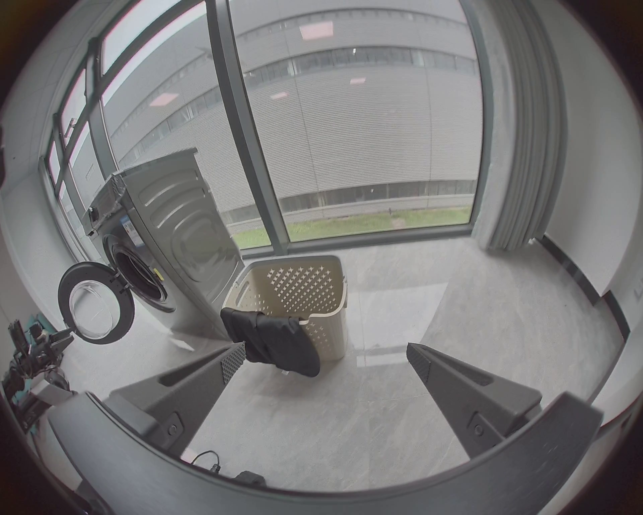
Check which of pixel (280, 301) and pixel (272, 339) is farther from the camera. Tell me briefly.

It would be pixel (280, 301).

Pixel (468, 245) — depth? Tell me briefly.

The depth is 38.9 inches.

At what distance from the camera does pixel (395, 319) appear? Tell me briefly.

Roughly 28.2 inches from the viewpoint.

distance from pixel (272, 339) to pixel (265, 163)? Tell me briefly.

Somewhere around 37.8 inches.

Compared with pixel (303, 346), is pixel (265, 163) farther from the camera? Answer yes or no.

yes

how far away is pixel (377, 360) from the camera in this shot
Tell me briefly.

Somewhere near 23.3 inches.

